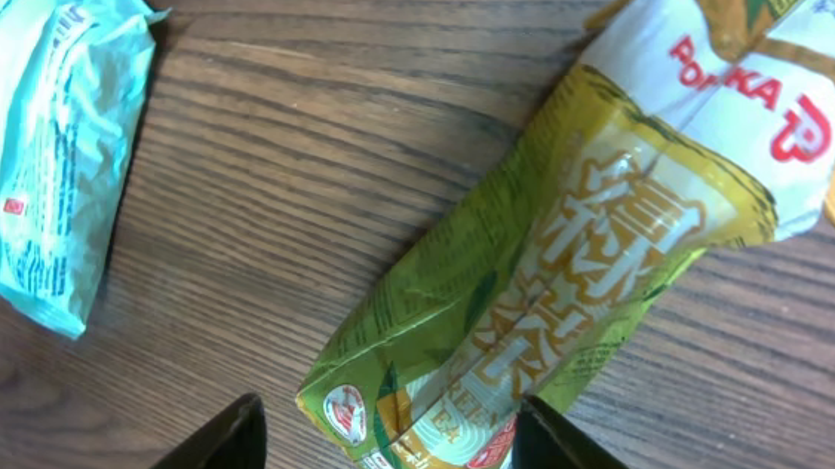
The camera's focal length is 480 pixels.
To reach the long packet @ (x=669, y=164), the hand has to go right.
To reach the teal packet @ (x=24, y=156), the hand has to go left.
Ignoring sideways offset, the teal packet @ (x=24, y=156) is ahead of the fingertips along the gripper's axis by 8.0 cm.
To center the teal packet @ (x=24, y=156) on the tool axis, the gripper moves 11.8 cm left and 3.3 cm up.
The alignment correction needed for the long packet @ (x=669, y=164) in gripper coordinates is 5.0 cm right and 4.9 cm up.
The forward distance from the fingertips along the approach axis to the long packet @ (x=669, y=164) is 1.2 cm.
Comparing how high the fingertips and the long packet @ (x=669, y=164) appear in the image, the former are lower.
